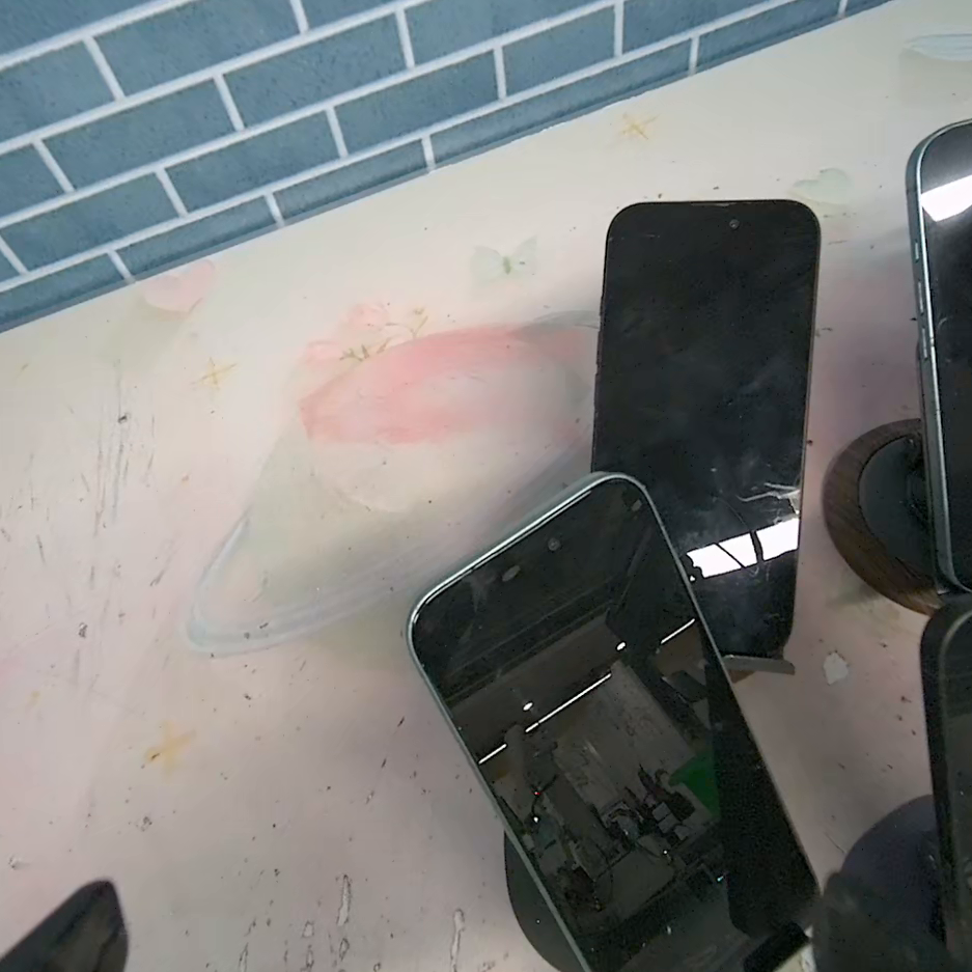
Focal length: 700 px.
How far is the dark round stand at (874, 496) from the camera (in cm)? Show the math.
True span ≈ 7.4 cm
Endpoints: (867, 432), (886, 597)
Span in pixels = √((886 - 867)² + (597 - 432)²) = 166 px
Depth = focal length × true span / span in pixels = 700 × 7.4 / 166 = 31.2 cm
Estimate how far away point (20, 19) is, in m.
0.41
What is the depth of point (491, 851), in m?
0.27
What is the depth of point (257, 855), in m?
0.29
